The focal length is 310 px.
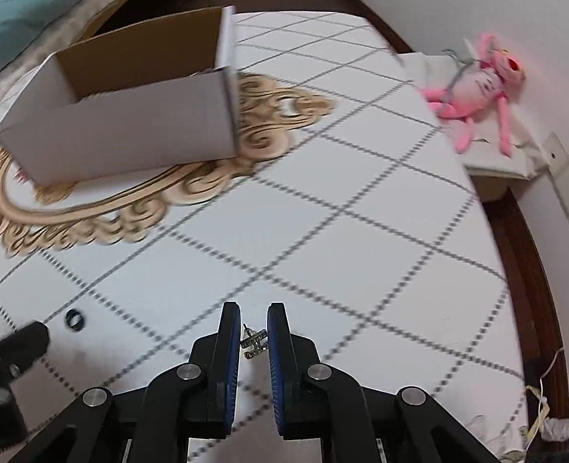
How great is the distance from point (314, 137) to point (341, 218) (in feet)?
0.227

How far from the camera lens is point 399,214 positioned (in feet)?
0.595

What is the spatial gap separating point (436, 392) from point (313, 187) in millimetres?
141

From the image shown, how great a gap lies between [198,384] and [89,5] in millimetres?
956

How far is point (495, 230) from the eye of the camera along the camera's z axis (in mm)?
672

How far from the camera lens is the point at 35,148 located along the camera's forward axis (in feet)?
0.513

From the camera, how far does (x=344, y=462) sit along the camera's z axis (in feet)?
0.143

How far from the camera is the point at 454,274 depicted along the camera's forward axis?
161mm

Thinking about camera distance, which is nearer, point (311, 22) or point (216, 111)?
point (216, 111)

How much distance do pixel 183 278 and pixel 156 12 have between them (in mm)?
2044

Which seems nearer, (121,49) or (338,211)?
(338,211)

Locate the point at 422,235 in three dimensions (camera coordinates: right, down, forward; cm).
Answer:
(8.5, 0.3, 17.4)

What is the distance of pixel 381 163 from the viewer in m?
0.202

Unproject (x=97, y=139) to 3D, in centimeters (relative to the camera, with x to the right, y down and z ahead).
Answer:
(-12.0, -6.1, 16.5)

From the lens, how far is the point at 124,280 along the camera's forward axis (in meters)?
0.158

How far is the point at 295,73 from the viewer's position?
0.257 m

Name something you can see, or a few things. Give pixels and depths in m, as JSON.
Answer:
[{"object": "small metal earring", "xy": [254, 343], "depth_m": 0.136}, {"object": "cardboard box", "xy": [136, 130], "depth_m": 0.166}, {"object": "table", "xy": [355, 254], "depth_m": 0.168}]

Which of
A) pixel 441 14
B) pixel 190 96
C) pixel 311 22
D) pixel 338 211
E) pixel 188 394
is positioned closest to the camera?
pixel 188 394
